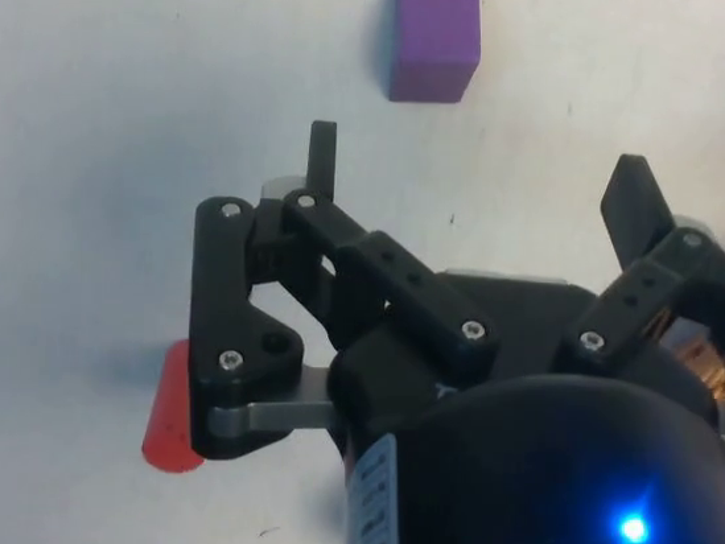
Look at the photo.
Input: Which has the lower depth value, the point at <50, 137> or the point at <131, 355>?
Output: The point at <50, 137>
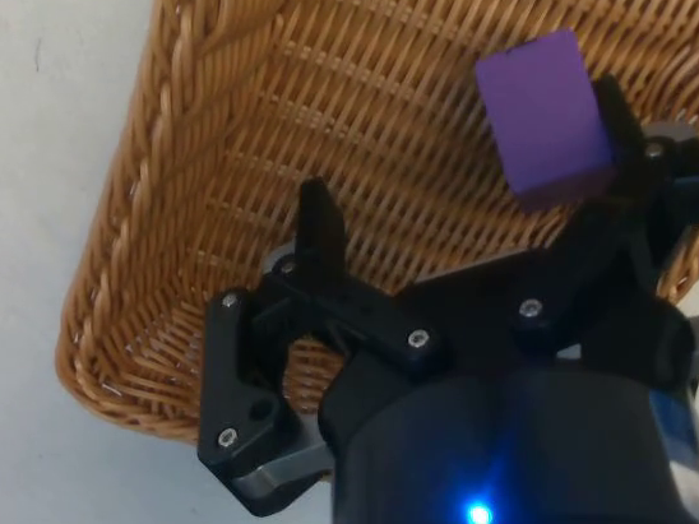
Input: Which has the lower depth value, the point at <116, 4> or the point at <513, 208>?
Output: The point at <116, 4>
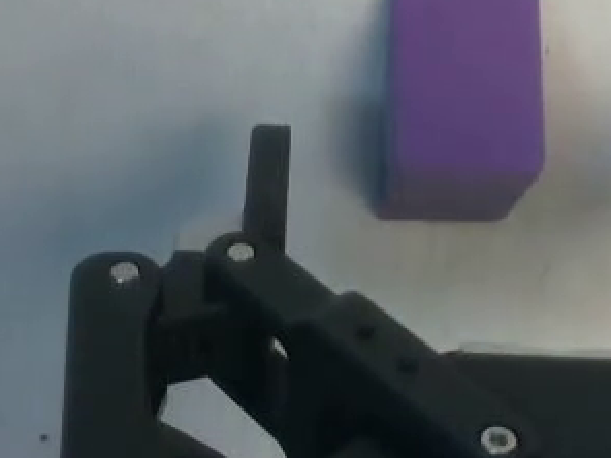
Input: Which has the lower depth value, the point at <496, 112> or the point at <488, 421>?
Output: The point at <488, 421>
